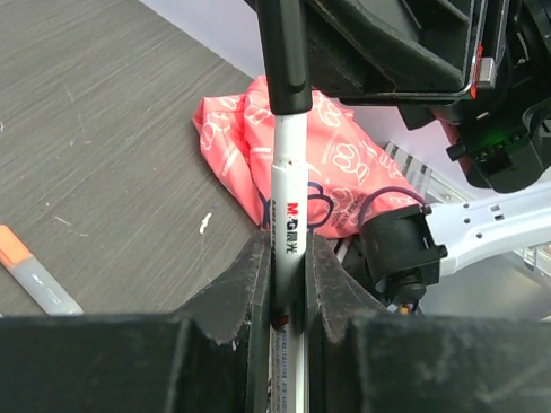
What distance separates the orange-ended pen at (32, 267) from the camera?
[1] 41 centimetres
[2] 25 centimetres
[1]
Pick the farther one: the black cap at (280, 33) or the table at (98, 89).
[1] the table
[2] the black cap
[1]
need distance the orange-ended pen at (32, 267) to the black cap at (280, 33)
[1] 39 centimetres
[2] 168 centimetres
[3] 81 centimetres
[1]
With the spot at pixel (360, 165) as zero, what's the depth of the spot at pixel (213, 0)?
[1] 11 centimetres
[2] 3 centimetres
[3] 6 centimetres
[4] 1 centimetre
[1]
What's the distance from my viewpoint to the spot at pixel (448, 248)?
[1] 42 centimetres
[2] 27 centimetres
[1]
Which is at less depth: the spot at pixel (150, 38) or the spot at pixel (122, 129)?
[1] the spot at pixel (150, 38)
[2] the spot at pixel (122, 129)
[2]
